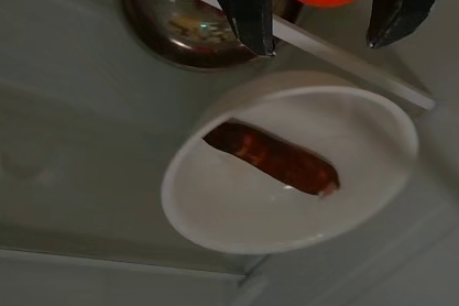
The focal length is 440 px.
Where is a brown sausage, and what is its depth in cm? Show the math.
Pixel: (299, 170)
Edges: (265, 173), (281, 141)
Apparent span = √((281 - 265)² + (173 - 141)²) = 36 px
Actual span ≈ 2.3 cm
Depth = focal length × actual span / apparent span = 440 × 2.3 / 36 = 28.1 cm
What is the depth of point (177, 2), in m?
0.41
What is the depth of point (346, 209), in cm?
30.0
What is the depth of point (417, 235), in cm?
29.9
